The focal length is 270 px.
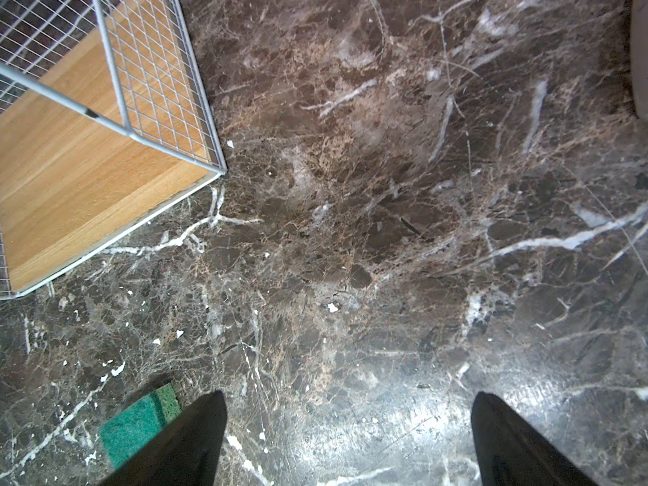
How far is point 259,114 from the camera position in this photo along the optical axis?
0.24 m

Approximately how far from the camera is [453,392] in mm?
173

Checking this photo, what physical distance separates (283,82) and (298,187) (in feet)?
0.27

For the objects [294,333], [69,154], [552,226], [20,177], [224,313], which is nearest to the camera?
[552,226]

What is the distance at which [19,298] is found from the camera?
349 millimetres

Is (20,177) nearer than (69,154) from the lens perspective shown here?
No

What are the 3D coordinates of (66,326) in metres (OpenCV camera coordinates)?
(-0.276, 0.084, 0.317)

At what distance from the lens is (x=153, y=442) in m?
0.07

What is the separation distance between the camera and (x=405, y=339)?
0.612 feet

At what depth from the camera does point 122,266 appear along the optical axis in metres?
0.29

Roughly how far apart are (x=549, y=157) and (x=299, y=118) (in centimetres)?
17.6

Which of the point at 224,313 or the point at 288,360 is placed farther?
the point at 224,313

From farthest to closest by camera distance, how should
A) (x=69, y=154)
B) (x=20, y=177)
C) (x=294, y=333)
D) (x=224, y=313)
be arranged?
(x=20, y=177), (x=69, y=154), (x=224, y=313), (x=294, y=333)

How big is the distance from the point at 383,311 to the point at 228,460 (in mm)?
180

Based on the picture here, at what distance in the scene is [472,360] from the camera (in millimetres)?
170

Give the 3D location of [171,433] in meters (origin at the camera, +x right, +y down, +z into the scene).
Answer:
(-0.040, 0.047, 0.075)

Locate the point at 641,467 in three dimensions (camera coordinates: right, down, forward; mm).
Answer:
(177, 117, 135)

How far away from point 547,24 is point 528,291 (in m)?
0.16

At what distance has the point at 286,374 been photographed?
0.718 ft

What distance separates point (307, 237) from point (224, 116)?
13.0cm

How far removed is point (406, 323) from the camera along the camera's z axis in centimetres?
18.6

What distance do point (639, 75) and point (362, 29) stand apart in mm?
172
